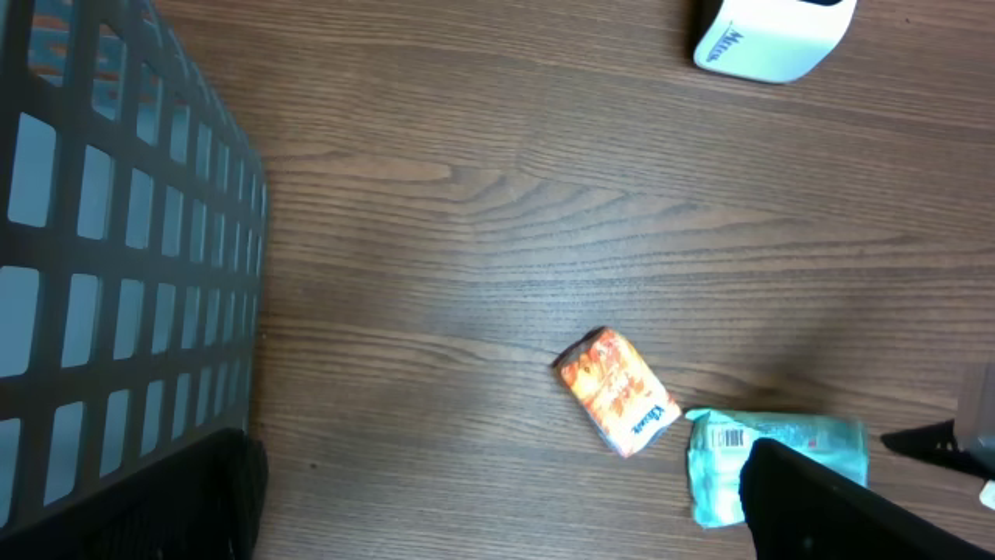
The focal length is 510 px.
How far is the teal packet at (827, 437) displaced sideways from the gripper fingers?
Right 227 mm
If we only count the gripper's forward direction, how far is the teal packet at (827, 437) from the fingertips?
192 mm
Along the gripper's forward direction, how far do the fingertips have left to the small orange packet at (630, 405)?
197 mm
Where is the small orange packet at (630, 405) left-right relative to the gripper fingers, and how far?
Right 88 mm
